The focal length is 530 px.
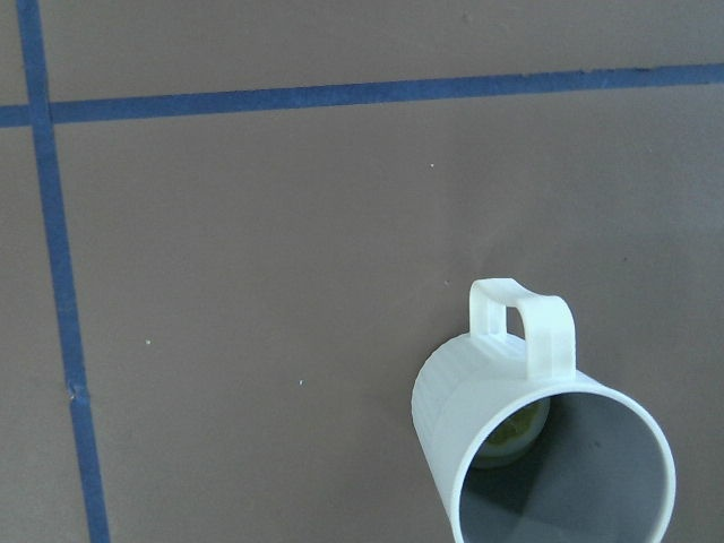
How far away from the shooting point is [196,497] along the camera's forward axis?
0.898 feet

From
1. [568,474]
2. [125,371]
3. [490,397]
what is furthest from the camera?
[125,371]

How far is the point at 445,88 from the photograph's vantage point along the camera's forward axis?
25.8 centimetres

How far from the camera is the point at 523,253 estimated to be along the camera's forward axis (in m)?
0.271

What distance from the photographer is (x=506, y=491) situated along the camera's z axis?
0.253 meters

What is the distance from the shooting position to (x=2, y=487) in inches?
10.43

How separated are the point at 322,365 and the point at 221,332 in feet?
0.178

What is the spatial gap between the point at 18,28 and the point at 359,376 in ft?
0.754

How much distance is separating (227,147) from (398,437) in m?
0.171

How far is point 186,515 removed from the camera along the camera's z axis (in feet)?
0.900

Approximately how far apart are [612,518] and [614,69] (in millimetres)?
210

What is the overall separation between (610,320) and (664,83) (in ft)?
0.409

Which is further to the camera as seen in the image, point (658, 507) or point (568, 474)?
point (568, 474)

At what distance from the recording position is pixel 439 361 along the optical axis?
256 mm

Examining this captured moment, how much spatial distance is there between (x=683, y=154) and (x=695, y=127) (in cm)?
1.5

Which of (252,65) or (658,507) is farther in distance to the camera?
(252,65)

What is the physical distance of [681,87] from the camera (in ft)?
0.878

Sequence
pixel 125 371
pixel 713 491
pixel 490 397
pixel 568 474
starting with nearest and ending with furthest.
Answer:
pixel 490 397 < pixel 568 474 < pixel 125 371 < pixel 713 491

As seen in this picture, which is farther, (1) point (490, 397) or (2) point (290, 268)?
(2) point (290, 268)

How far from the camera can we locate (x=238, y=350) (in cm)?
26.6

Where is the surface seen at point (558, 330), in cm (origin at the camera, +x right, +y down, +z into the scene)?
(7.1, 2.1, 19.2)

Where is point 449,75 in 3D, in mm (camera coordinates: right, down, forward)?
(43, -98, 258)

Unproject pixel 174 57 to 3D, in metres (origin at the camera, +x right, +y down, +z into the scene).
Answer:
(-0.088, -0.102, 0.247)
